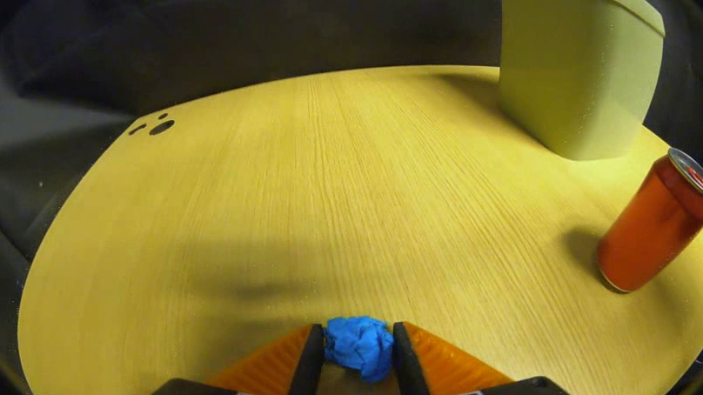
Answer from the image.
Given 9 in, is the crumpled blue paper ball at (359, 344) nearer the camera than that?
yes
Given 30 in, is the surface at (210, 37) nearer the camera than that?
yes
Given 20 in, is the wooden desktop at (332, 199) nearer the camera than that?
yes
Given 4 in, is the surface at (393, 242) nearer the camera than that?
no
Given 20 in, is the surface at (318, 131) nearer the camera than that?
yes
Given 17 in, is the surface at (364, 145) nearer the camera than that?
yes
